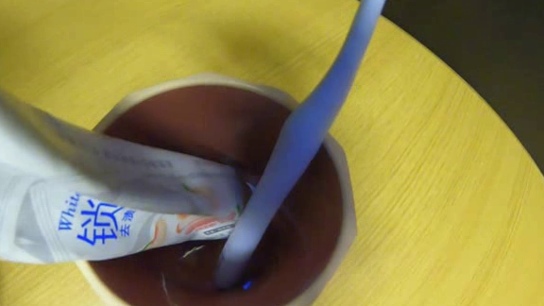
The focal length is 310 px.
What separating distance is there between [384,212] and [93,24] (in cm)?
31.9

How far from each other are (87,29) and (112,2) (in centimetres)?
5.4

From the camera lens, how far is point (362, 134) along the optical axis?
22.7cm

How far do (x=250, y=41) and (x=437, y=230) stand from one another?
23.5 centimetres

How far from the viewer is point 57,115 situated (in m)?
0.19

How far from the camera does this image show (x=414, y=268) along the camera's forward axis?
18.8 cm

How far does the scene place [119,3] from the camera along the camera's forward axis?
0.837ft

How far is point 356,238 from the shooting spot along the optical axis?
192 mm

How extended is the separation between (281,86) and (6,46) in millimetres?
291

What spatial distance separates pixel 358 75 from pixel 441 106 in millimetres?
92

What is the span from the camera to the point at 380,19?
0.990ft

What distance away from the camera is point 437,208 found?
8.34 inches

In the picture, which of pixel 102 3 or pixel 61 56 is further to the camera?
pixel 102 3

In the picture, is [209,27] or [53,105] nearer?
[53,105]

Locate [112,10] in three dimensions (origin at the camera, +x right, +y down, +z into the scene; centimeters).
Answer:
(-15.3, -17.0, 24.8)

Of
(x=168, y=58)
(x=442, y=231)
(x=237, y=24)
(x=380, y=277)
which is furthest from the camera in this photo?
(x=237, y=24)

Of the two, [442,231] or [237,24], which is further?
[237,24]

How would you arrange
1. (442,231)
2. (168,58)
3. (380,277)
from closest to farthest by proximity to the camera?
(380,277) < (442,231) < (168,58)

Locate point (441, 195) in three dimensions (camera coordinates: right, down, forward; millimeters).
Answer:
(140, 36, 217)

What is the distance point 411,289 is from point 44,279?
0.819 ft

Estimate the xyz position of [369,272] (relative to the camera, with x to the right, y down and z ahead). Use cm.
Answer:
(7.0, 8.8, 18.3)

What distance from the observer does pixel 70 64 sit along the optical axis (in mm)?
211

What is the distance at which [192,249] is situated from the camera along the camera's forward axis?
0.14 metres
